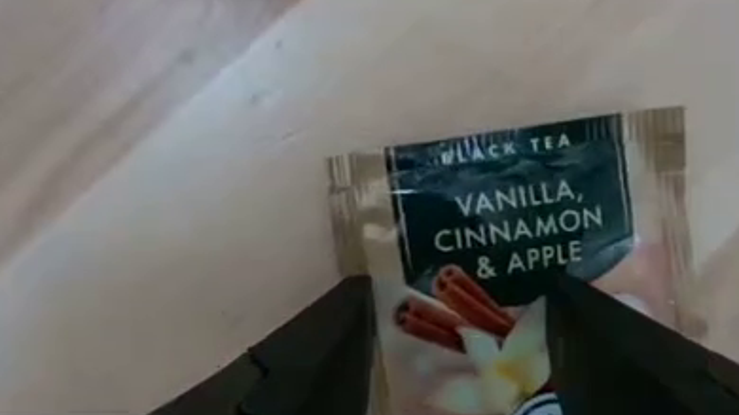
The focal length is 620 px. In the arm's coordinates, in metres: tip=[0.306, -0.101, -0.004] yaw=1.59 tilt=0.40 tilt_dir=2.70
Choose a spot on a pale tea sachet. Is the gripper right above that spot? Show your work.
Pale tea sachet: pixel (525, 232)
Going straight down, the gripper lands at: (462, 306)
Gap right in the picture ≈ 0.011 m
Gap up in the picture ≈ 0.014 m
Picture right, in the arm's axes = (cos(yaw), sin(yaw)) = (cos(1.59), sin(1.59)) = (-0.019, 1.000)
Picture up, in the arm's axes = (-sin(yaw), cos(yaw)) = (-1.000, -0.019)
Move = gap right * picture right + gap up * picture up = 0.011 * (-0.019, 1.000) + 0.014 * (-1.000, -0.019) = (-0.014, 0.011) m
Goal = tip + move = (0.306, -0.101) + (-0.014, 0.011) = (0.292, -0.090) m
Distance to move = sqrt((-0.014)^2 + 0.011^2) = 0.018 m
Lined up (within 0.02 m)? 0.018 < 0.02, so yes
